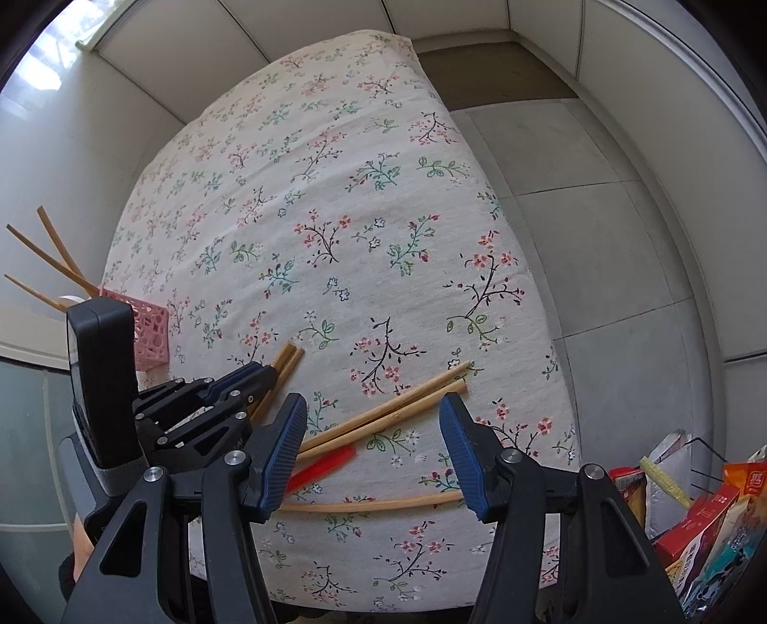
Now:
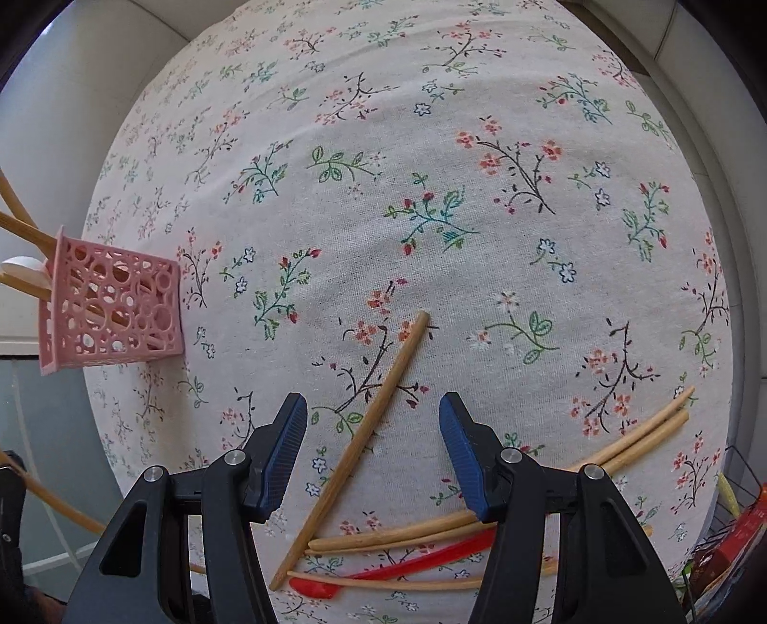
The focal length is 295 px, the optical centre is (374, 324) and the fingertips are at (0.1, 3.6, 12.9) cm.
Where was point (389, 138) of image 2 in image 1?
[266, 233]
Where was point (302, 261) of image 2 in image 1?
[225, 306]
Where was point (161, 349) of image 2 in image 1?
[155, 357]
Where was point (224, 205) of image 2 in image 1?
[191, 275]
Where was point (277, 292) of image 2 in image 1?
[214, 323]
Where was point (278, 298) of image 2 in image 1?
[214, 326]
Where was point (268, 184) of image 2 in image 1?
[212, 263]
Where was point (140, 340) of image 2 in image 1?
[143, 350]
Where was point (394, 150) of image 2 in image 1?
[267, 240]
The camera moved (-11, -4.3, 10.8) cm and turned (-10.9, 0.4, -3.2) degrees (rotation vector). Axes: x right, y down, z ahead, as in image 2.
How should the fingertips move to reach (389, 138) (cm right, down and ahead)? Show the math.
In image 1: (266, 233)
Lens distortion: too large to triangulate
Estimated depth ≈ 13.6 cm
Right of the camera ≈ 0.8 cm
Down from the camera ≈ -10.0 cm
Offset = (right, down, depth) − fingertips = (0.8, -10.0, 13.6) − (0.1, 3.6, 12.9) = (0.7, -13.6, 0.7) cm
Between the fingers? no
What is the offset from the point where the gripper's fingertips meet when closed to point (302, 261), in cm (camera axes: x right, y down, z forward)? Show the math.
In image 1: (225, 306)
Lens distortion: too large to triangulate
Estimated depth ≈ 14.9 cm
Right of the camera ≈ -3.8 cm
Down from the camera ≈ -3.3 cm
Offset = (right, down, depth) − fingertips = (-3.8, -3.3, 14.9) − (0.1, 3.6, 12.9) = (-3.9, -6.9, 2.0) cm
Between the fingers? no
